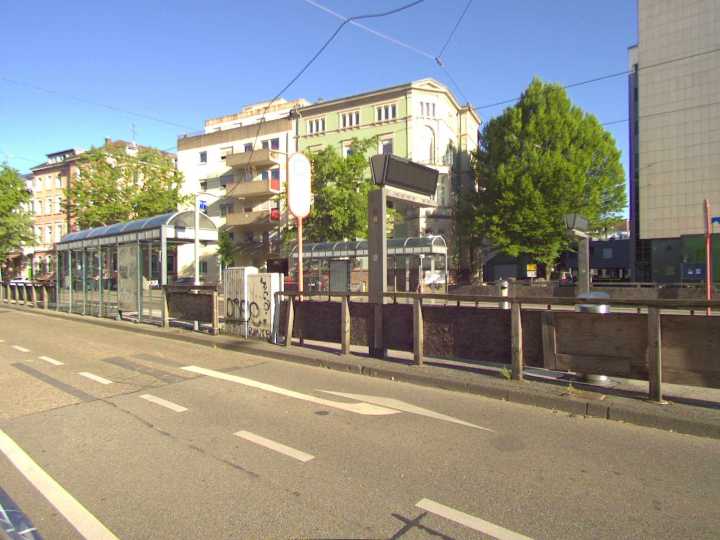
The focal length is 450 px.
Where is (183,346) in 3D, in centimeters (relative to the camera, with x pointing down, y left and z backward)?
(153, 363, -915)

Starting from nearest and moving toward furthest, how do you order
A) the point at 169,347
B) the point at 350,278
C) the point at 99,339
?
1. the point at 169,347
2. the point at 99,339
3. the point at 350,278

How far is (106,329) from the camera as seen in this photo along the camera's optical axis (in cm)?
1212

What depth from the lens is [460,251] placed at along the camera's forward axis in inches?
1596

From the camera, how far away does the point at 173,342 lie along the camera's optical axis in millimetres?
9695

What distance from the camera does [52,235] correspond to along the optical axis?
5749 centimetres

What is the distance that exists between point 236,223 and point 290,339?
35387mm

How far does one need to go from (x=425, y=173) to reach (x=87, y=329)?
1032cm

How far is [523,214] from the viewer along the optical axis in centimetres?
2869

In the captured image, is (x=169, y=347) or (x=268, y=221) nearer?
(x=169, y=347)

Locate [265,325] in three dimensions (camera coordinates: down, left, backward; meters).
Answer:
(1.06, 1.85, -8.77)

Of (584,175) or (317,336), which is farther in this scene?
(584,175)

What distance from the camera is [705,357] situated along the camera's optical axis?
4457mm

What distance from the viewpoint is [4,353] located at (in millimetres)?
8503

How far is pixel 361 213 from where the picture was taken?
30279mm

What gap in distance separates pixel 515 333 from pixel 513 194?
25716 mm

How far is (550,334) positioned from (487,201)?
2865 centimetres

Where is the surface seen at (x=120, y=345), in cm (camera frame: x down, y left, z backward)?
(156, 507, -936)

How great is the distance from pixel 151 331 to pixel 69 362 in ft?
10.0

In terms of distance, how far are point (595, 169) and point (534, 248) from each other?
6391 mm

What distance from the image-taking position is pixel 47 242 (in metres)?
58.3

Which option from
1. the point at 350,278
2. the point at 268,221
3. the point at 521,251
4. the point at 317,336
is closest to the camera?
the point at 317,336

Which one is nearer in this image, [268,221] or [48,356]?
[48,356]
